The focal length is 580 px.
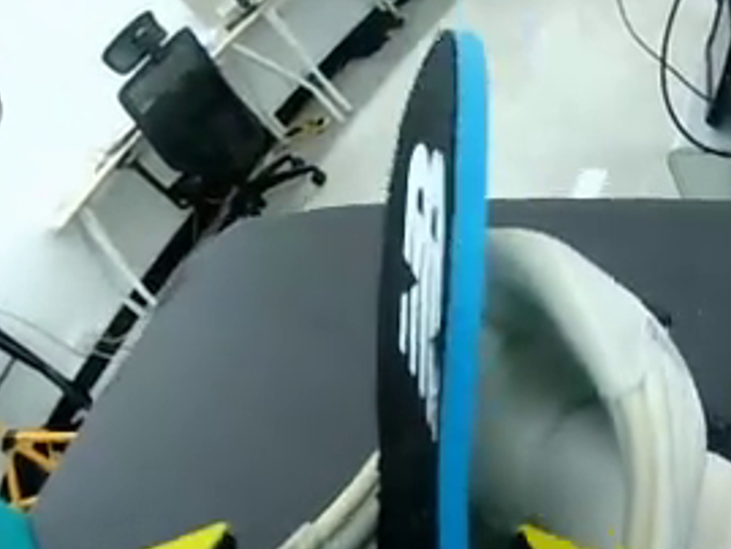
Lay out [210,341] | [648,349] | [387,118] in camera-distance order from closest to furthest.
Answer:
[648,349] → [210,341] → [387,118]

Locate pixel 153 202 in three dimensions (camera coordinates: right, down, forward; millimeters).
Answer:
(-1195, -426, 3082)

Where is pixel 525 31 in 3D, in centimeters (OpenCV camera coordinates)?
(75.2, -116.9, 247.9)

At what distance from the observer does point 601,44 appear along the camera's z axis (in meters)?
1.994

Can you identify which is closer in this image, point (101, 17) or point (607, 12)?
point (607, 12)

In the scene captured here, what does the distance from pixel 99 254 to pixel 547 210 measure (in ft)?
10.153

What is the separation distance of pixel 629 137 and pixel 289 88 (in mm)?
2432

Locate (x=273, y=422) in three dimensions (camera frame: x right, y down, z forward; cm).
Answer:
(-5.6, 8.8, 33.3)

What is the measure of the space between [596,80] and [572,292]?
2.021 metres

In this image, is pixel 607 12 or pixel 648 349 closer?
pixel 648 349

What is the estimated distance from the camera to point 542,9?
2.561 meters

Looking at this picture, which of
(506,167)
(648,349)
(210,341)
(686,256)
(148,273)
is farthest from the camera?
(148,273)

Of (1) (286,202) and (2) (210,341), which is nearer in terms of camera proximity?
(2) (210,341)

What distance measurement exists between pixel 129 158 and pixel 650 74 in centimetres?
218.5

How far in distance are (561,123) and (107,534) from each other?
1.825 m

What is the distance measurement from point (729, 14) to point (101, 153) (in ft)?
9.159

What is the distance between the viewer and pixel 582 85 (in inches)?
74.48

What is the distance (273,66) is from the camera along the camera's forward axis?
3.177m

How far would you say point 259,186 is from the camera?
2.796m

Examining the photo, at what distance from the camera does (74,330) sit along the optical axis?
2.889 metres

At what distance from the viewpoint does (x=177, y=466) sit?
37.0cm

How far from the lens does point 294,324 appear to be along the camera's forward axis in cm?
39.3

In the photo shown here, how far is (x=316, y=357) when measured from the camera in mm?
351
